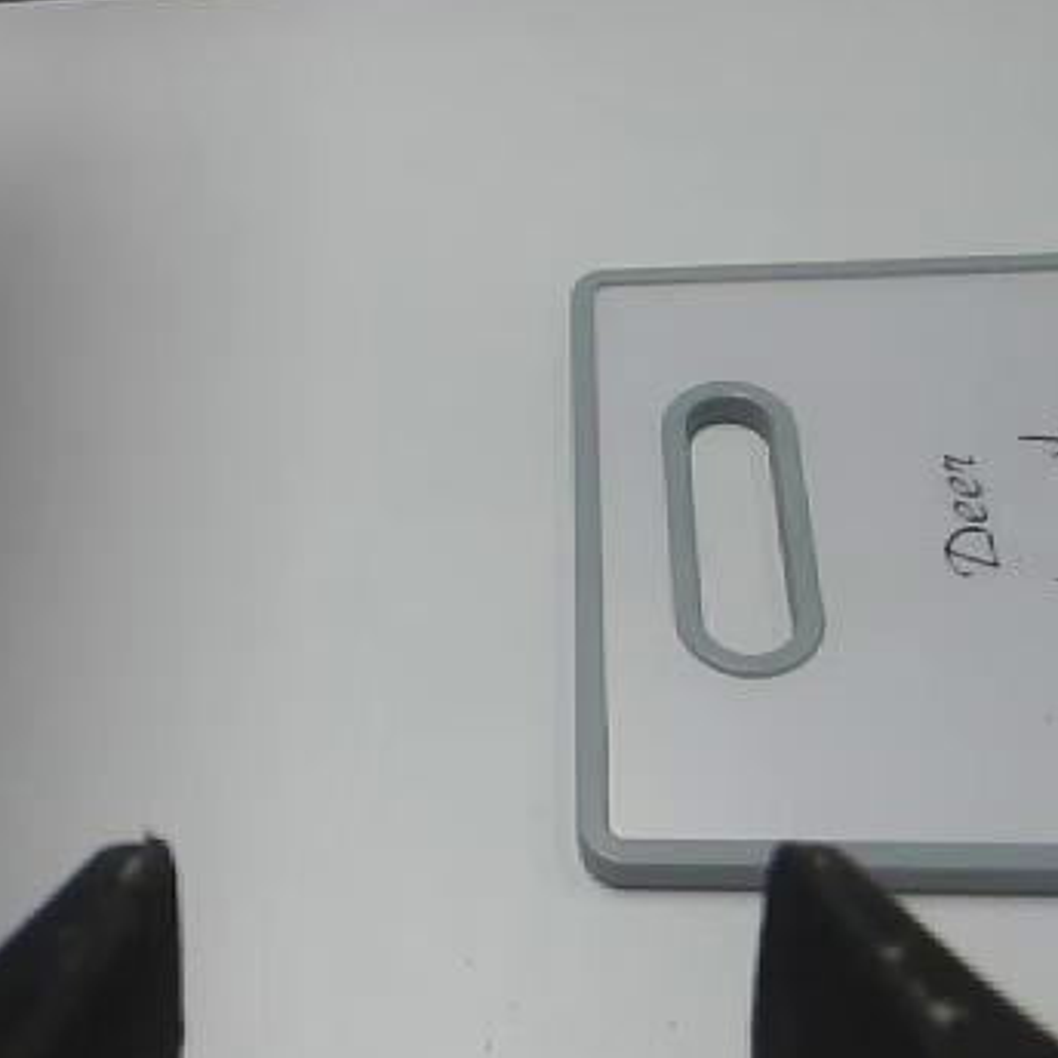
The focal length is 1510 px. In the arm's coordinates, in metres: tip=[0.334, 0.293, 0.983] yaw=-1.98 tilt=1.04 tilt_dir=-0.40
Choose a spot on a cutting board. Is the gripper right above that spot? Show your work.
Cutting board: at (628, 588)
Going straight down, the gripper lands: below the picture
Offset right in the picture ≈ 0.045 m
Offset up in the picture ≈ 0.213 m
Picture right, in the arm's axes = (cos(yaw), sin(yaw)) = (cos(-1.98), sin(-1.98)) = (-0.398, -0.917)
Picture up, in the arm's axes = (-sin(yaw), cos(yaw)) = (0.917, -0.398)
Move = offset right * picture right + offset up * picture up = 0.045 * (-0.398, -0.917) + 0.213 * (0.917, -0.398) = (0.177, -0.126) m
New position = tip + move = (0.334, 0.293) + (0.177, -0.126) = (0.511, 0.167) m
Length of the move = sqrt(0.177^2 + (-0.126)^2) = 0.217 m
Lined up (within 0.02 m)? 0.217 >= 0.02, so no
